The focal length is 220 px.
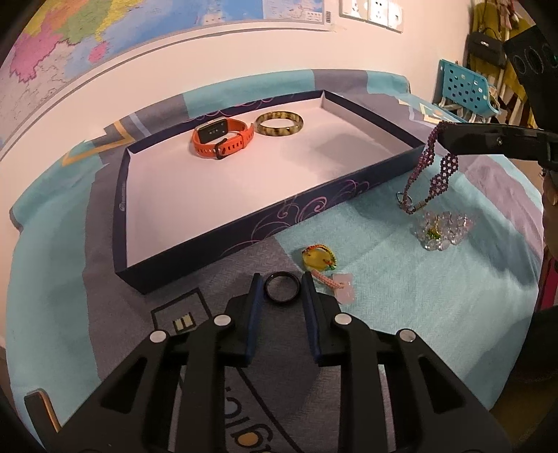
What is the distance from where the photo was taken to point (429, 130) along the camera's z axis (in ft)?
0.904

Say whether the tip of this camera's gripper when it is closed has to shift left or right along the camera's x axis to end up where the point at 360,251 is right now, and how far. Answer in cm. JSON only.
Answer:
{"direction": "right", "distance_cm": 5.6}

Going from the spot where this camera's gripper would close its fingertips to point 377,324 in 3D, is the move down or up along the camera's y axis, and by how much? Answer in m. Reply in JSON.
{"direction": "down", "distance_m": 0.026}

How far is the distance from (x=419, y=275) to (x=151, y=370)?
0.164 metres

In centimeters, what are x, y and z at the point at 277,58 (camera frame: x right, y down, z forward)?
(-0.6, -31.1, 31.2)

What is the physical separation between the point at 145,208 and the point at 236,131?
0.145 metres

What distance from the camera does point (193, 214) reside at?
0.544ft

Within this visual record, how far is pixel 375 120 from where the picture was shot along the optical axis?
0.233 metres

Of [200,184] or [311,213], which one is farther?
[200,184]

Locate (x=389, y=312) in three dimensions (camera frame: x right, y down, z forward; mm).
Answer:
(68, 55, 115)

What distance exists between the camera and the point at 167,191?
0.185 metres

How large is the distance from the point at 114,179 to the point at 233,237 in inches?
8.09

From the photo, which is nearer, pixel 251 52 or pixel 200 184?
pixel 200 184

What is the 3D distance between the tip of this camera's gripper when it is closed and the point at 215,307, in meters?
0.044

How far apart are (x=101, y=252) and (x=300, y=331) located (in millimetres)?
179

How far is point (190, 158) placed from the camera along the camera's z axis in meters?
0.218

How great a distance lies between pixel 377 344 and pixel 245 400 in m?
0.076

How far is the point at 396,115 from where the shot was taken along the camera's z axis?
0.300 meters

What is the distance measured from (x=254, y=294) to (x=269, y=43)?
40.5cm

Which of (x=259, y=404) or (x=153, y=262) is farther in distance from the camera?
(x=153, y=262)

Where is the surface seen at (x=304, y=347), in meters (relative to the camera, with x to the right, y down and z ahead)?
(0.013, 0.068, 0.105)

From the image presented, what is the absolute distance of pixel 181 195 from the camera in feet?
0.590

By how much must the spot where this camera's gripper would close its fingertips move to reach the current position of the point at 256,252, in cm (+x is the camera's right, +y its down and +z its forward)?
(-1.6, -1.6, 1.5)

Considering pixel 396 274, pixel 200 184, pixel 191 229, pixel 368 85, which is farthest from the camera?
pixel 368 85

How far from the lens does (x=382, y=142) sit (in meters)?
0.235

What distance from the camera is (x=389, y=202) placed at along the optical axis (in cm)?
17.2

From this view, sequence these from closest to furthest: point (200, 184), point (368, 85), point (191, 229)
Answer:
point (191, 229) < point (200, 184) < point (368, 85)
